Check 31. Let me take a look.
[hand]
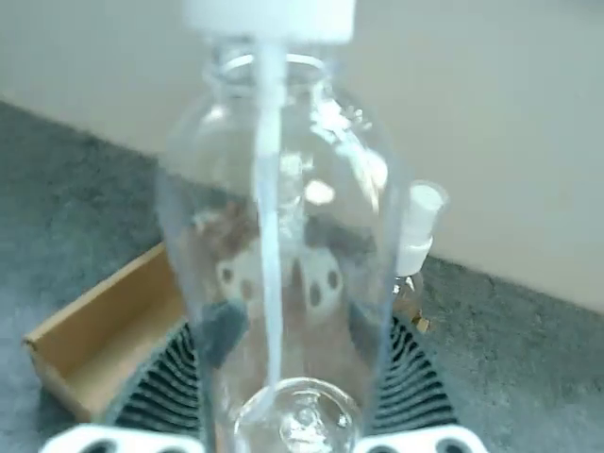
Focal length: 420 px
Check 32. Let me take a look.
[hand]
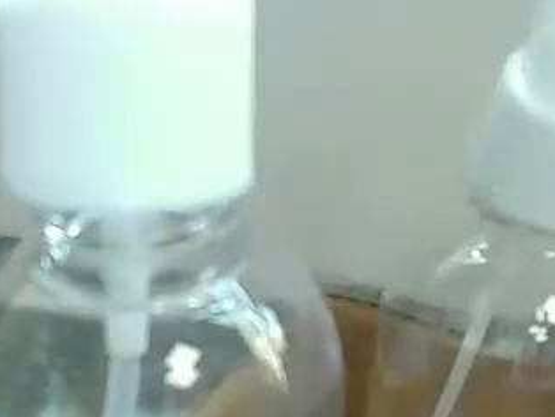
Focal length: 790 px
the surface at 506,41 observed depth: 26 cm
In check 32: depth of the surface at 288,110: 28 cm
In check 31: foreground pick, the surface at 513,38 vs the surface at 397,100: The surface at 513,38
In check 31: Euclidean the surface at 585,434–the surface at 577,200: 16 cm
